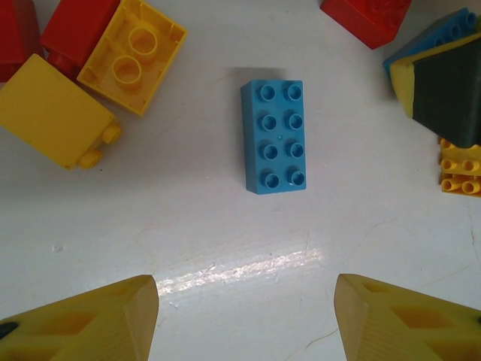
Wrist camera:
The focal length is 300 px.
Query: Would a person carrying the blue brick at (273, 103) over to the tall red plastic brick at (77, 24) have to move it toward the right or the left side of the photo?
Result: Left
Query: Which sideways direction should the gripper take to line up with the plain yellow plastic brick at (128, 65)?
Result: Left
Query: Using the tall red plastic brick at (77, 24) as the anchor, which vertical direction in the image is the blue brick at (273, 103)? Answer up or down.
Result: Down
